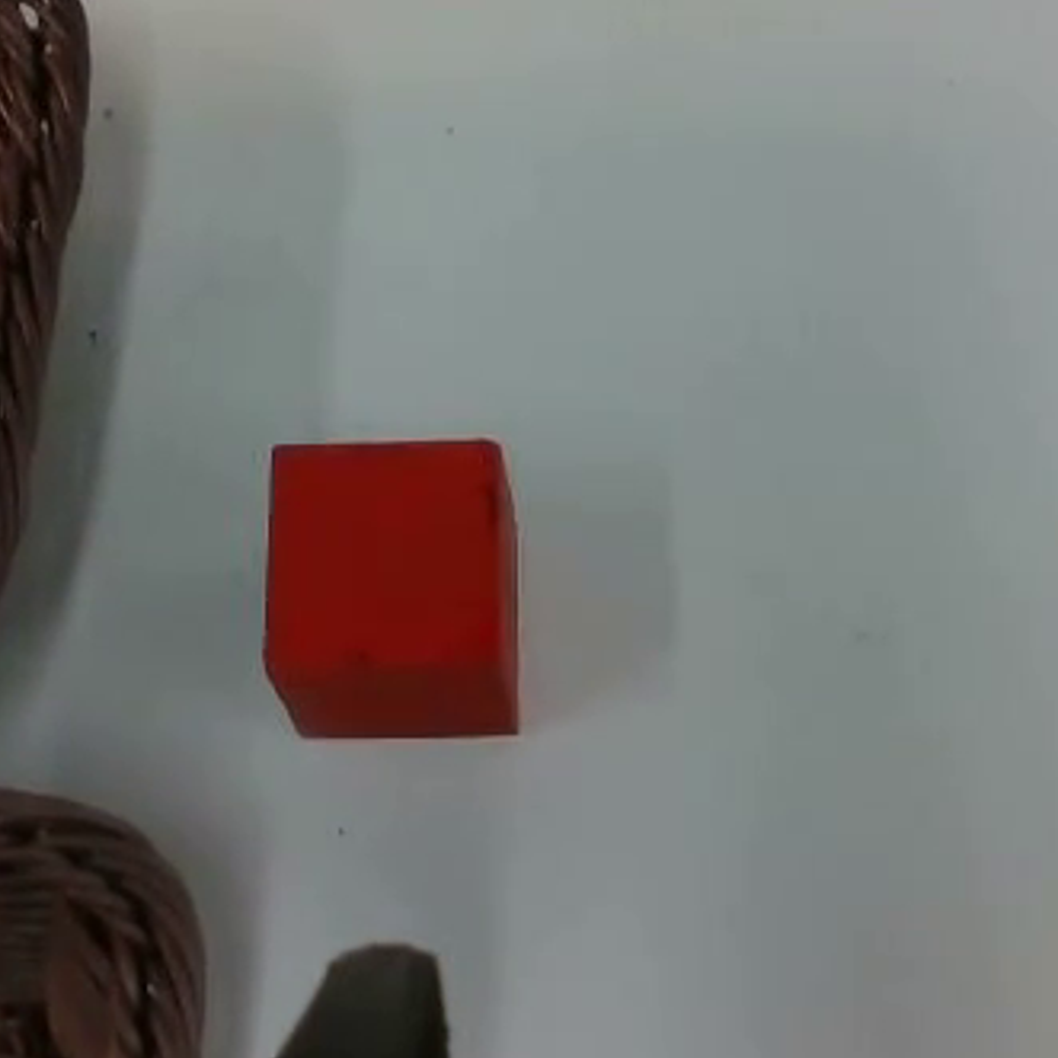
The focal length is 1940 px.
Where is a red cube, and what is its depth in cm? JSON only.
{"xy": [394, 586], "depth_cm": 39.0}
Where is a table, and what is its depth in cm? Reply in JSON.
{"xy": [1040, 369], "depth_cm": 45.7}
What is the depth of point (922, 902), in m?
0.408
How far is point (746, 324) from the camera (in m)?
0.466
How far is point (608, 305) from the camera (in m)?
0.470
